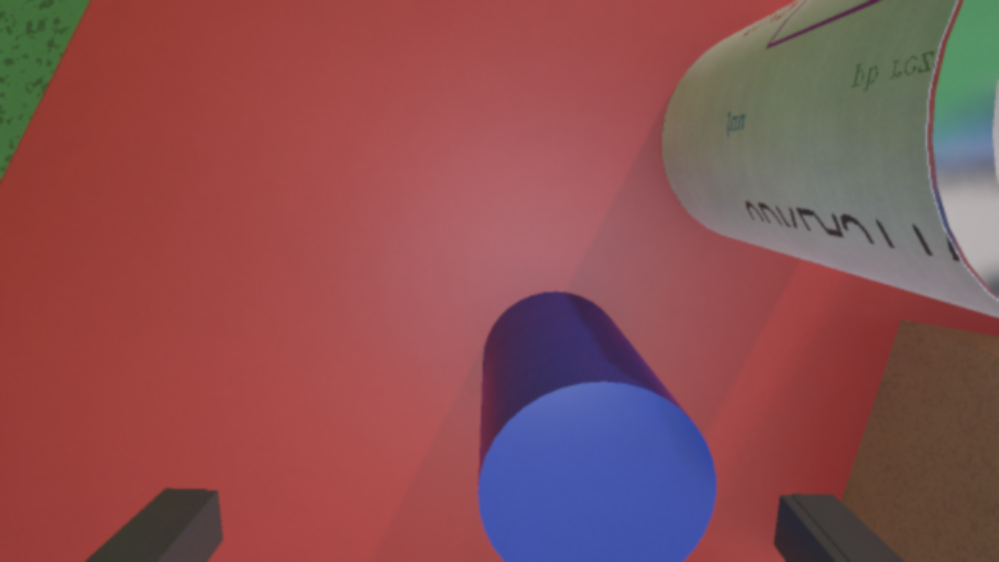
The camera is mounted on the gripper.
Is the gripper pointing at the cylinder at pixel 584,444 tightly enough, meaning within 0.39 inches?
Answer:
nope
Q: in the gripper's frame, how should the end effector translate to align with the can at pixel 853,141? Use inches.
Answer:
right by 2 inches, up by 3 inches
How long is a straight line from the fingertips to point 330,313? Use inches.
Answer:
4 inches
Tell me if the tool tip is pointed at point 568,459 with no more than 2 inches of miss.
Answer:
yep
